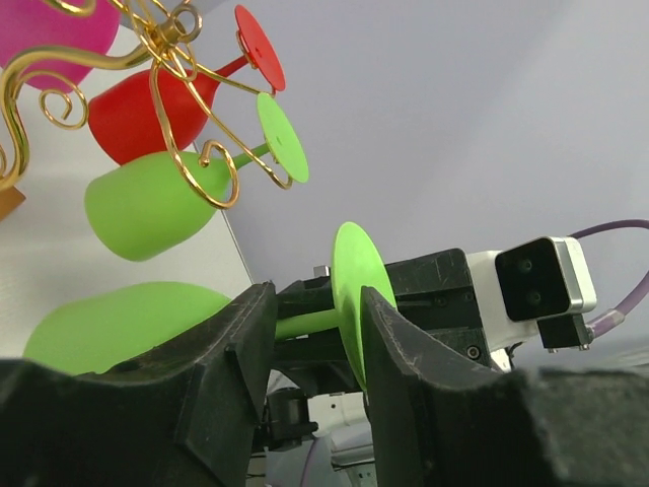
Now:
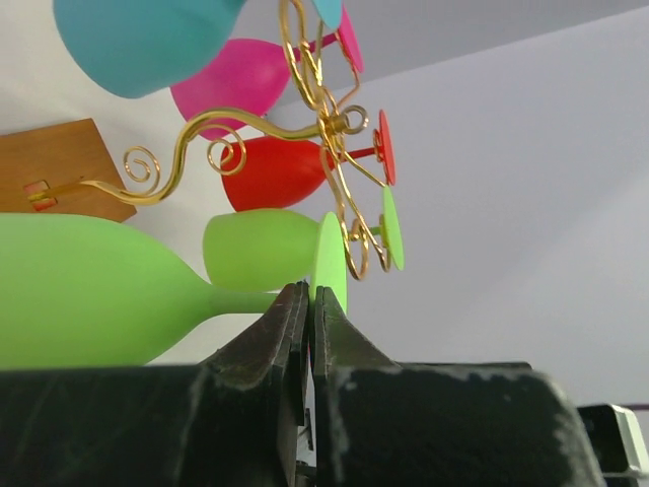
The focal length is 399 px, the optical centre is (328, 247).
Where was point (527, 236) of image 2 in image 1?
[462, 112]
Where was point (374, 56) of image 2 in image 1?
out of view
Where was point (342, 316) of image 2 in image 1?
on the gripper
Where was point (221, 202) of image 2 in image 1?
hidden
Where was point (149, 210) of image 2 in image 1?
[44, 190]
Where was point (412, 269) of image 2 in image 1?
[356, 176]
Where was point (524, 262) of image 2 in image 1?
[464, 140]
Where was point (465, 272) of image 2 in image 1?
[409, 165]
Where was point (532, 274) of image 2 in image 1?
[474, 150]
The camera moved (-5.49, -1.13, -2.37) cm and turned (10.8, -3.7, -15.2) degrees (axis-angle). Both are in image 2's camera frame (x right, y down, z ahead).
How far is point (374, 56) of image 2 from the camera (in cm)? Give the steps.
Same point in image 1: out of view, so can't triangulate
Depth ≈ 84.0 cm
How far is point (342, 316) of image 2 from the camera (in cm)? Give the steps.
Same point in image 1: it moves with the camera, so can't triangulate
Depth ≈ 11.1 cm
